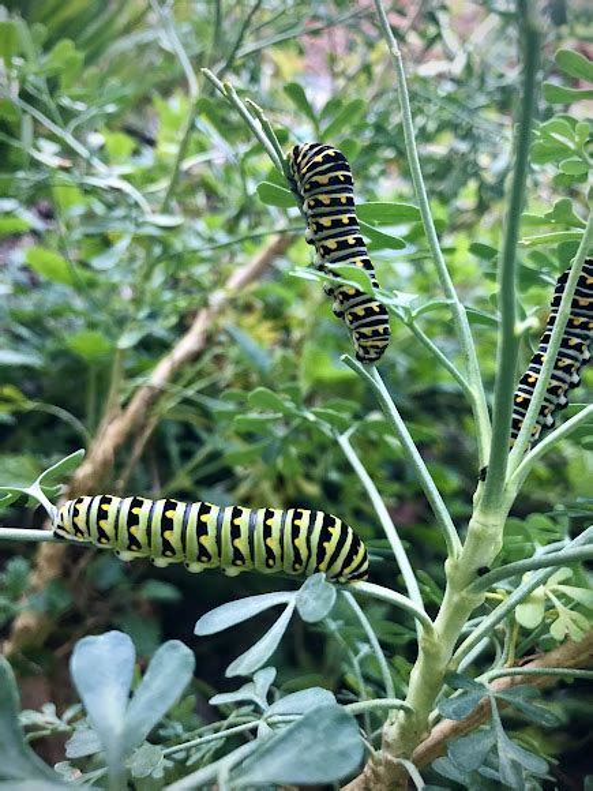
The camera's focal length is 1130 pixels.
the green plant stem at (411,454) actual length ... 3.2 cm
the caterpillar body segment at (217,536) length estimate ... 4.6 cm
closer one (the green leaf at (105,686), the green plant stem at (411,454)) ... the green leaf
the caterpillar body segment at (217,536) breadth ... 0.8 cm
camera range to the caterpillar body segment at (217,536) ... 16.4 cm
